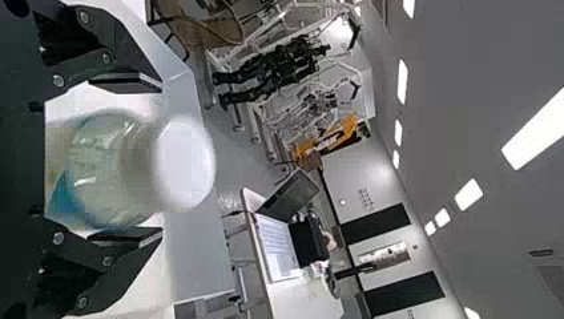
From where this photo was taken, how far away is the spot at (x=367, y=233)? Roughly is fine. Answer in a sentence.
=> From the viewpoint of this photo, the spot at (x=367, y=233) is 7.2 m away.
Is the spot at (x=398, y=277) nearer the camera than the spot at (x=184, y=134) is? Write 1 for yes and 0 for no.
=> 0
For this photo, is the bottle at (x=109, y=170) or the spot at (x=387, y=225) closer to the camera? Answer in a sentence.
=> Of the bottle at (x=109, y=170) and the spot at (x=387, y=225), the shallower in depth is the bottle at (x=109, y=170).
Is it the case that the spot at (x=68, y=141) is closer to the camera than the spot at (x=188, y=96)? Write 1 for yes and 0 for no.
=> 1
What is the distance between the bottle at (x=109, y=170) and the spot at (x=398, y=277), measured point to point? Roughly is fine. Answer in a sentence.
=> The distance separating the bottle at (x=109, y=170) and the spot at (x=398, y=277) is roughly 7.9 m.
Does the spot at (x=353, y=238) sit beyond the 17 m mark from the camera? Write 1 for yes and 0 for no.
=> 0
